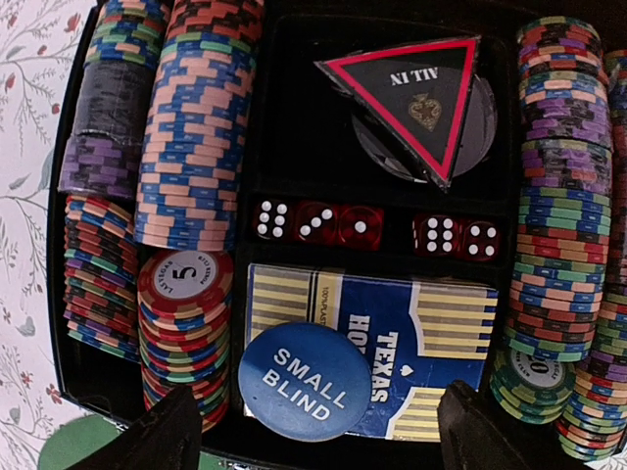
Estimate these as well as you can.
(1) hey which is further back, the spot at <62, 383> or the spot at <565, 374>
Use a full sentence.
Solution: Between the spot at <62, 383> and the spot at <565, 374>, the one lying at greater depth is the spot at <62, 383>.
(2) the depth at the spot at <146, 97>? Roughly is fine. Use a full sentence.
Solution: The spot at <146, 97> appears at a camera distance of 116 millimeters.
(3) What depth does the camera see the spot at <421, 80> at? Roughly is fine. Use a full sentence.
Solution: In this image, the depth of the spot at <421, 80> is roughly 109 millimeters.
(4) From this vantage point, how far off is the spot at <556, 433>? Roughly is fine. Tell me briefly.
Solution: The depth at the spot at <556, 433> is 104 millimeters.
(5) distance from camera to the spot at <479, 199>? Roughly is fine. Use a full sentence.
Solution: The z-distance from the camera to the spot at <479, 199> is 126 millimeters.
